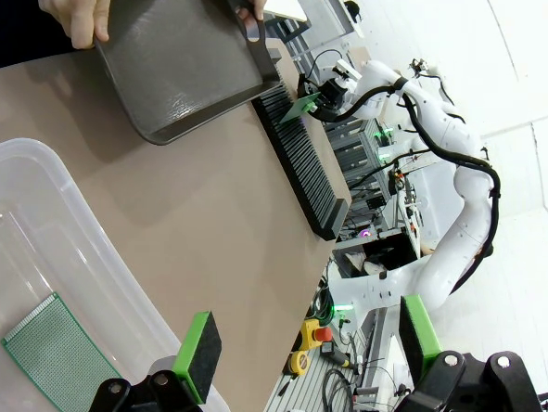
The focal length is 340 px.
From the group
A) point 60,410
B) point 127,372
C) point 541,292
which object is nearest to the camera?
point 60,410

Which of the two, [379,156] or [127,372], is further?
[379,156]

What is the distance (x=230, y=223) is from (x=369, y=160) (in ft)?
7.239

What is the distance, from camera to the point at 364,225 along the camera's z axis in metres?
3.188

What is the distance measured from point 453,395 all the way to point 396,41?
4247mm

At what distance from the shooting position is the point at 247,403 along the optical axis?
45.1 cm

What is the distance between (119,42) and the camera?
353mm

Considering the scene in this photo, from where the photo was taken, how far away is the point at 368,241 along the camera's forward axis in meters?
3.072

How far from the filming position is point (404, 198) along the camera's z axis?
8.966ft

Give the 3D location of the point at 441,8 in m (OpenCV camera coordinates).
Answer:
(1.962, -2.333, 3.131)

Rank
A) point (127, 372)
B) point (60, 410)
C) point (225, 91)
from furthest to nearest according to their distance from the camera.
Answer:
point (225, 91) → point (127, 372) → point (60, 410)

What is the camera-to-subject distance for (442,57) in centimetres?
341.3

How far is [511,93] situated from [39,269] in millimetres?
4583

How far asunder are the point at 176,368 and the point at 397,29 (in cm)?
426.3

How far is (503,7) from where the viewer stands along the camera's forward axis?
281.6cm

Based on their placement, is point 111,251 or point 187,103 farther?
point 187,103

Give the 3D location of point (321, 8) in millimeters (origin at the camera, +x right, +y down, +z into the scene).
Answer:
(550, -2315, 3458)

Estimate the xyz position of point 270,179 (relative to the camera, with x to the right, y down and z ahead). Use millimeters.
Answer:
(-8, -55, 695)

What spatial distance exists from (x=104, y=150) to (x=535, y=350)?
10.607ft

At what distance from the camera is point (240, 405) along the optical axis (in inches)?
17.18

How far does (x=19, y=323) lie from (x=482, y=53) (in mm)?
4470

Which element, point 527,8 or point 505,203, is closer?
point 527,8

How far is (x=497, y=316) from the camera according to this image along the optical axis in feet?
8.745
